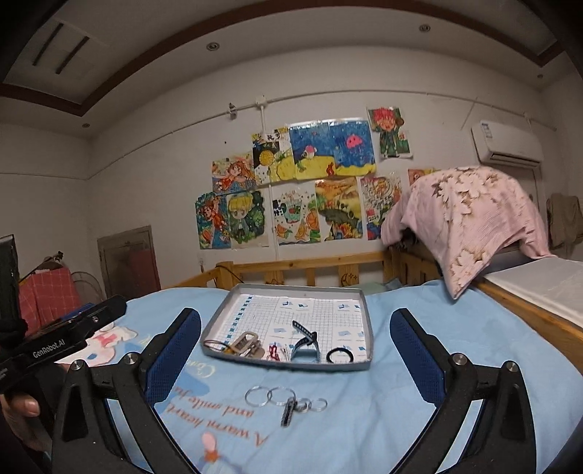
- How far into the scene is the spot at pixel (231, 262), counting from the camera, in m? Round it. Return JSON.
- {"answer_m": 1.4}
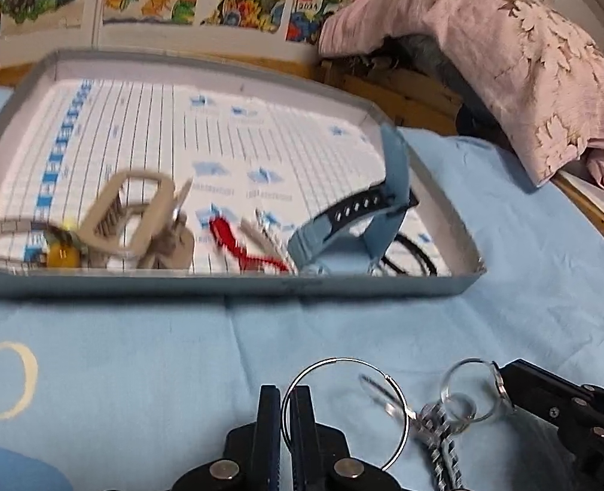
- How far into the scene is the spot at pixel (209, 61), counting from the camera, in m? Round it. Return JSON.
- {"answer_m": 0.3}
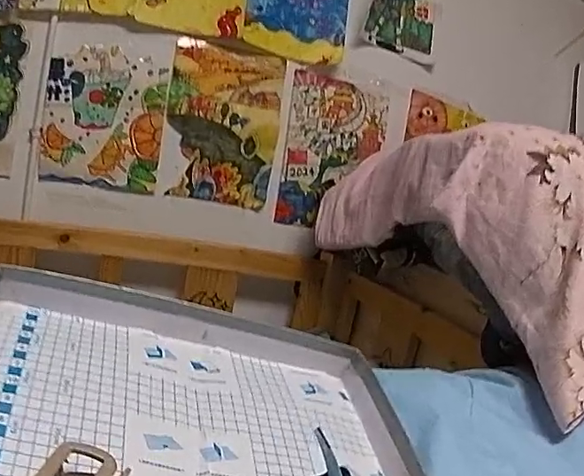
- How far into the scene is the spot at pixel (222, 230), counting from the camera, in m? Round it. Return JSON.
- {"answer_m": 1.3}
